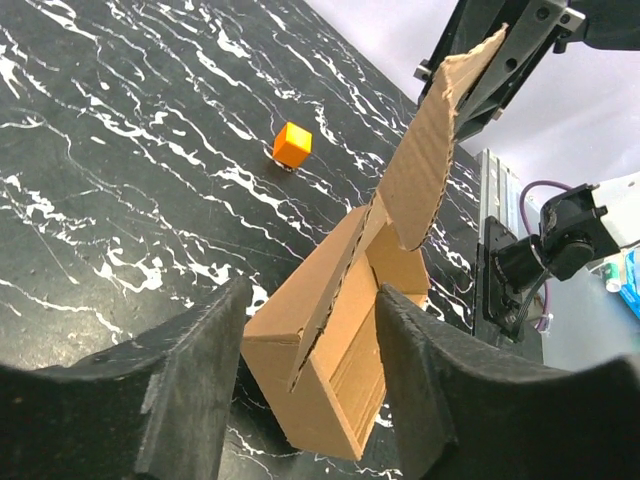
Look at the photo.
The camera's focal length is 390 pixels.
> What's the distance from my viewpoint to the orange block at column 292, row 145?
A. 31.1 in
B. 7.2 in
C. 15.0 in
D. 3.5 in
C.
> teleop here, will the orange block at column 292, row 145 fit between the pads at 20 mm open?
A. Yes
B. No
B.
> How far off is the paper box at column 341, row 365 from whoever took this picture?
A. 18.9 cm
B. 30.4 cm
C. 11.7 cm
B.
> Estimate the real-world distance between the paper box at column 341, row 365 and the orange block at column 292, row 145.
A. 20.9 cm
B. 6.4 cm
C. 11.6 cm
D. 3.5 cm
A.
